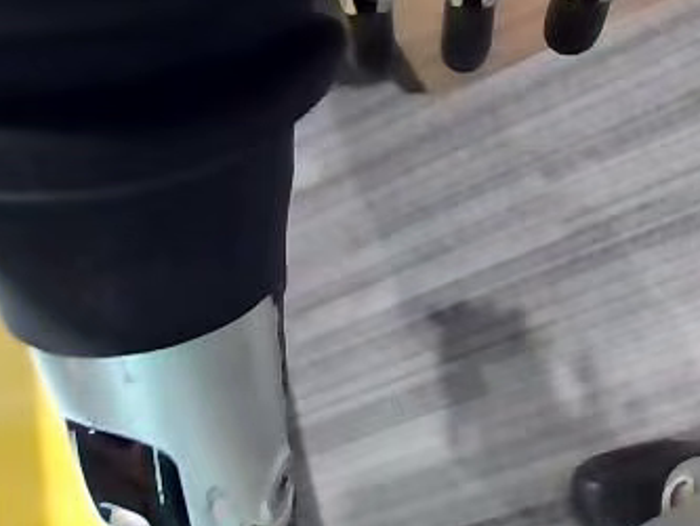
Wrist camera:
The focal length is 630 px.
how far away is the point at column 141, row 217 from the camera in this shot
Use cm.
about 6.6 cm
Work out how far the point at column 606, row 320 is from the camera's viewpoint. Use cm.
about 57.4 cm
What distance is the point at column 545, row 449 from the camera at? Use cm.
about 57.8 cm
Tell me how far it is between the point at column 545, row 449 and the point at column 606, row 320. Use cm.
about 12.7 cm
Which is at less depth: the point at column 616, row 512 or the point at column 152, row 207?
the point at column 152, row 207
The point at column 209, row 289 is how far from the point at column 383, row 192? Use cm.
about 60.4 cm
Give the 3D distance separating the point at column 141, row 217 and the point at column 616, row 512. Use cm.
about 58.5 cm
